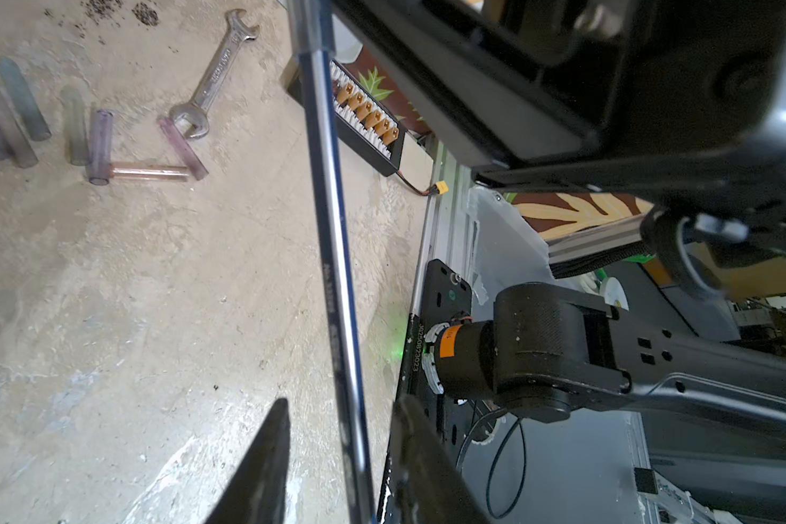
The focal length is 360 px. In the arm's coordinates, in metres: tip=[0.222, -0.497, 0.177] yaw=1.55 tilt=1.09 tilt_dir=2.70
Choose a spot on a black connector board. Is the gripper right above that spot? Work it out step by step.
Black connector board: pixel (367, 116)
Spot straight below the gripper: (174, 418)
Offset right in the image: about 0.139 m
Offset up in the image: about 0.271 m
Image right, in the arm's axes = (cos(yaw), sin(yaw)) = (cos(1.55), sin(1.55)) = (0.021, 1.000)
Image up, in the arm's axes = (-sin(yaw), cos(yaw)) = (-1.000, 0.021)
Move = offset right * image right + offset up * image up = 0.139 * (0.021, 1.000) + 0.271 * (-1.000, 0.021) = (-0.268, 0.145) m
Goal = tip + move = (0.222, -0.497) + (-0.268, 0.145) = (-0.046, -0.352) m
Distance to move = sqrt((-0.268)^2 + 0.145^2) = 0.305 m
Lined up (within 0.02 m)? 0.305 >= 0.02, so no
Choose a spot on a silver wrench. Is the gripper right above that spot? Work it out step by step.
Silver wrench: pixel (218, 72)
Spot straight below the gripper: (174, 418)
Offset right in the image: about -0.017 m (as if seen from straight overhead; perspective puts the point's pixel right of the landing spot)
Offset up in the image: about 0.242 m
Image right, in the arm's axes = (cos(yaw), sin(yaw)) = (cos(1.55), sin(1.55)) = (0.021, 1.000)
Image up, in the arm's axes = (-sin(yaw), cos(yaw)) = (-1.000, 0.021)
Move = offset right * image right + offset up * image up = -0.017 * (0.021, 1.000) + 0.242 * (-1.000, 0.021) = (-0.242, -0.012) m
Goal = tip + move = (0.222, -0.497) + (-0.242, -0.012) = (-0.020, -0.509) m
Distance to move = sqrt((-0.242)^2 + (-0.012)^2) = 0.242 m
Lined up (within 0.02 m)? 0.242 >= 0.02, so no
